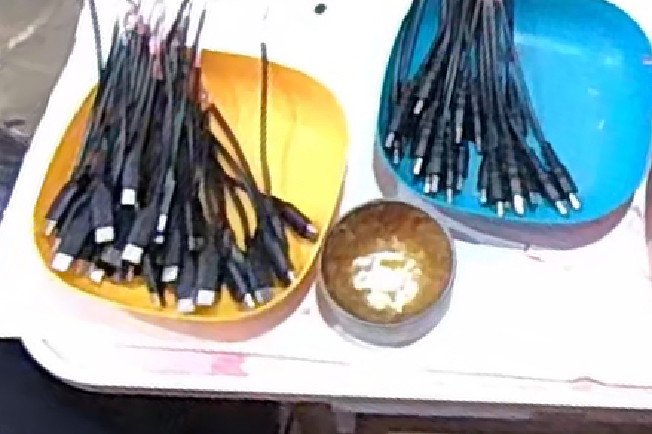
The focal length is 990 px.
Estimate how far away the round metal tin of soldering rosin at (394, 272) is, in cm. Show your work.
Edge pixels: (385, 199), (385, 346)
Real size ≈ 7.1 cm
Apparent size = 346 - 199 = 147 px
Distance = focal length · real size / apparent size = 990 · 7.1 / 147 = 47.8 cm
